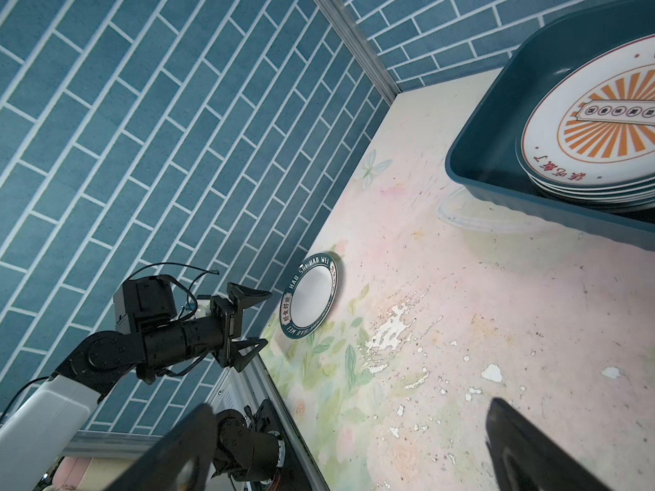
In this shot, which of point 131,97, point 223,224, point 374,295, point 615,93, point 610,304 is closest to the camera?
point 610,304

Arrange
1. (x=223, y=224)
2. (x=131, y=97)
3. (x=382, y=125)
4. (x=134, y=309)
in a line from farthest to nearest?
(x=382, y=125) → (x=223, y=224) → (x=131, y=97) → (x=134, y=309)

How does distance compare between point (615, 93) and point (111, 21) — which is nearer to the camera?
point (615, 93)

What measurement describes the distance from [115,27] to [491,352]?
73.0cm

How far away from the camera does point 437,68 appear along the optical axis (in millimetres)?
623

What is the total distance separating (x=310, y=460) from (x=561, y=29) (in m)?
0.671

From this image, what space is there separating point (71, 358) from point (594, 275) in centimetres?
55.9

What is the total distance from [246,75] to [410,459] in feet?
2.278

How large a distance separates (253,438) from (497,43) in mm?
749

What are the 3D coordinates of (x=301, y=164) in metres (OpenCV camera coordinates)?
(-0.062, -0.186, 0.704)

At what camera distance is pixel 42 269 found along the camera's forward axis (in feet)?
1.697

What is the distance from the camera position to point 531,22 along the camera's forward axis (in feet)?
1.438

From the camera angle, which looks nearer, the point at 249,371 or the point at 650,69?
the point at 650,69

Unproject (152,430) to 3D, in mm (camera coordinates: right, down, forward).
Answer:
(-415, 415, 673)

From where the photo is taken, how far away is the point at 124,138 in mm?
532

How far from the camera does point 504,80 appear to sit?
0.384 metres

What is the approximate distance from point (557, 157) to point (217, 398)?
2.637ft

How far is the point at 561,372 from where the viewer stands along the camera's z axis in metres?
0.253

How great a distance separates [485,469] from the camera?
262mm

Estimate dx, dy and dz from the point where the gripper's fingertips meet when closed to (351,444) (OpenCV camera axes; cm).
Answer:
(2.9, 21.2, 29.0)

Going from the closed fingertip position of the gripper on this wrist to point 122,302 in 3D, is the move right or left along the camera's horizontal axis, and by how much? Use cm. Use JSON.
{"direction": "left", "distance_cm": 28.2}

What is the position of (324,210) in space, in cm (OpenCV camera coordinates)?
(-0.6, -8.7, 76.2)

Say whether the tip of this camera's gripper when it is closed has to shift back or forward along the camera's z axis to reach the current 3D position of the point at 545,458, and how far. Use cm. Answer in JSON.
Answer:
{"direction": "back", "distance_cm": 3.1}

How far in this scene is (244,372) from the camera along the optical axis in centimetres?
65.9

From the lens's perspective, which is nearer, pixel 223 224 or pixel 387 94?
pixel 223 224

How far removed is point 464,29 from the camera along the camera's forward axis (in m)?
0.514

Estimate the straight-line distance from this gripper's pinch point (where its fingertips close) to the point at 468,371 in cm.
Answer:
28.9
